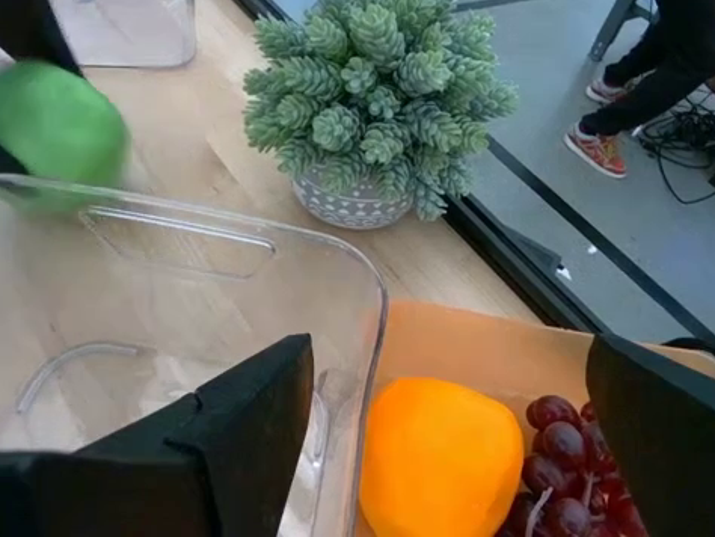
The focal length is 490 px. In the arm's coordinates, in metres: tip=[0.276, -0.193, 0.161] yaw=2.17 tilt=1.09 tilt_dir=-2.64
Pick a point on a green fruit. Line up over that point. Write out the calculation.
Green fruit: pixel (33, 106)
Going straight down, the gripper lands at: (376, 498)
Gap right in the picture ≈ -0.190 m
Gap up in the picture ≈ 0.167 m
Picture right, in the arm's axes = (cos(yaw), sin(yaw)) = (cos(2.17), sin(2.17)) = (-0.564, 0.826)
Picture up, in the arm's axes = (-sin(yaw), cos(yaw)) = (-0.826, -0.564)
Move = gap right × picture right + gap up × picture up = -0.190 × (-0.564, 0.826) + 0.167 × (-0.826, -0.564) = (-0.031, -0.251) m
Target = tip + move = (0.276, -0.193) + (-0.031, -0.251) = (0.245, -0.444) m
Distance to move = √((-0.031)² + (-0.251)²) = 0.253 m
Lined up before the move (within 0.02 m)? 0.253 ≥ 0.02, so no
